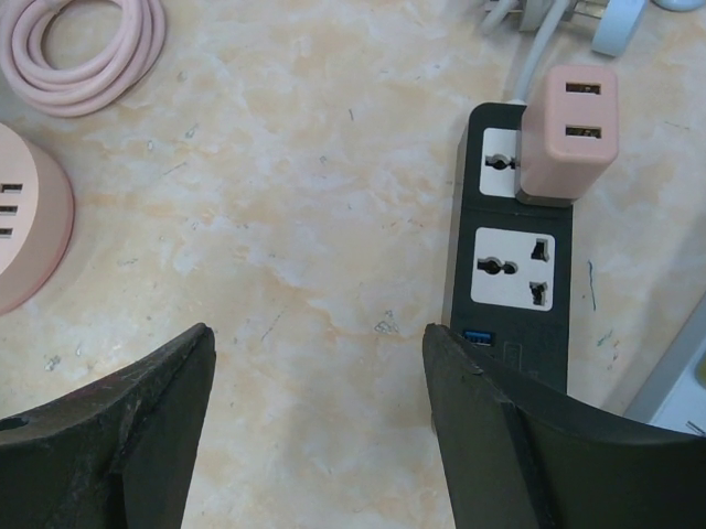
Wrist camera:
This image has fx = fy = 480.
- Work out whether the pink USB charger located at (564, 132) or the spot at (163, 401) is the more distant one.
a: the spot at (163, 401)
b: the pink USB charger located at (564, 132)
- b
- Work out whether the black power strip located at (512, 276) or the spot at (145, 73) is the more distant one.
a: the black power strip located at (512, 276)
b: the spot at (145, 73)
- b
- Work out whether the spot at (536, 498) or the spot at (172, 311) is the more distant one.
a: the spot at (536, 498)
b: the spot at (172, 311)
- b
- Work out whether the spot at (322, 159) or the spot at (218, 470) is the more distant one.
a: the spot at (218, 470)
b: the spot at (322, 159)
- b
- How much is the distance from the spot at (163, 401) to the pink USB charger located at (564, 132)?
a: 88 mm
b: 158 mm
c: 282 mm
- b
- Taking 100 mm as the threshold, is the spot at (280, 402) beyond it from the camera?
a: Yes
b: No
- a
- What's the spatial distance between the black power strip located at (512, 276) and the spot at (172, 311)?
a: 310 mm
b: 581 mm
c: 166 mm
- c
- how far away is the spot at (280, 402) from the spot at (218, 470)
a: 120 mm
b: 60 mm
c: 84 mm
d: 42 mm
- d
